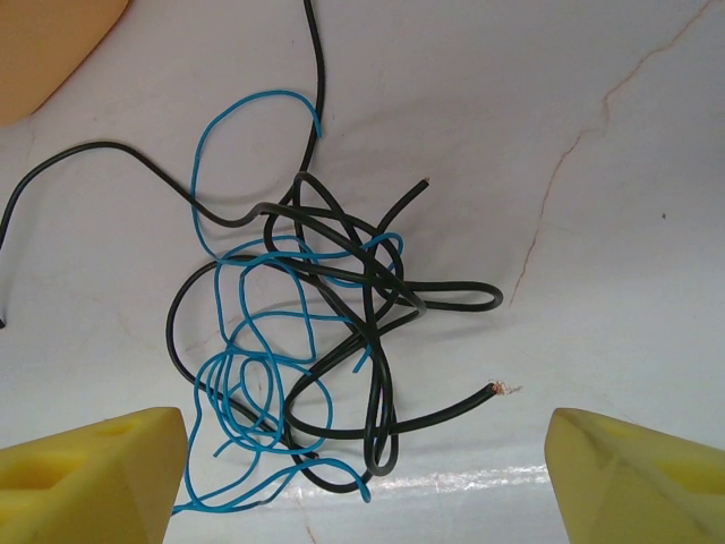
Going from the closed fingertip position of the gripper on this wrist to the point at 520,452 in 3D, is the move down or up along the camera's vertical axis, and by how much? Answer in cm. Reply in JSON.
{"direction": "down", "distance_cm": 4.1}

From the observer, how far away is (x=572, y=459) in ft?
0.273

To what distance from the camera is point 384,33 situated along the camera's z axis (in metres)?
0.189

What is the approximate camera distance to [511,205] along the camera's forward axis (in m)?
0.179

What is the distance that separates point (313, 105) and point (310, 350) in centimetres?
11.1

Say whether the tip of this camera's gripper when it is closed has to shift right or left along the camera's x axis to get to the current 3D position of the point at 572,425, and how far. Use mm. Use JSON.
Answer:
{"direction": "right", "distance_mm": 39}

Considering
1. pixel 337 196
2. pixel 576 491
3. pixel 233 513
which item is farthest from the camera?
pixel 233 513

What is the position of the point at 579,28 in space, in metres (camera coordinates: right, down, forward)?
(0.084, -0.093, 0.168)

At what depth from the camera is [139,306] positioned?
232 mm

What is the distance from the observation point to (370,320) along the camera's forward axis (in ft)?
0.609

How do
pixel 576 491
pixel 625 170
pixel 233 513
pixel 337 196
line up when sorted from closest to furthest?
pixel 576 491 < pixel 625 170 < pixel 337 196 < pixel 233 513

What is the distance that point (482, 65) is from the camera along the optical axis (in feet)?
0.587

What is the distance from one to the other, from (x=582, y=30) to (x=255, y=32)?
140mm

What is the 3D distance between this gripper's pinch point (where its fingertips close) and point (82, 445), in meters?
0.052

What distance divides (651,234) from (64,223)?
0.929ft

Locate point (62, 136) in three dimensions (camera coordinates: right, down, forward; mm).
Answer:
(-161, -73, 239)

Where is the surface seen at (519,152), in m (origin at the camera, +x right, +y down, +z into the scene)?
(0.064, -0.048, 0.177)

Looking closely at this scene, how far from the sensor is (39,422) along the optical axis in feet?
0.839

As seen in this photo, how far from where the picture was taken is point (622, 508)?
68mm

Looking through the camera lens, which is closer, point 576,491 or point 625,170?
point 576,491

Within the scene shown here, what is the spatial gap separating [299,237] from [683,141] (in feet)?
0.503

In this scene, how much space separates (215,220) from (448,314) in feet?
0.367

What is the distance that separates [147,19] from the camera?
0.220 metres

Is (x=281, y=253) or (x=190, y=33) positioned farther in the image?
(x=190, y=33)

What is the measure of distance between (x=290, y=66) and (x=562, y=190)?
0.130 m

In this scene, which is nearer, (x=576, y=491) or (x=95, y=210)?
(x=576, y=491)

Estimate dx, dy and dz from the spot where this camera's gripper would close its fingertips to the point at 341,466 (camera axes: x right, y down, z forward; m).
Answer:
(-0.010, 0.054, 0.107)
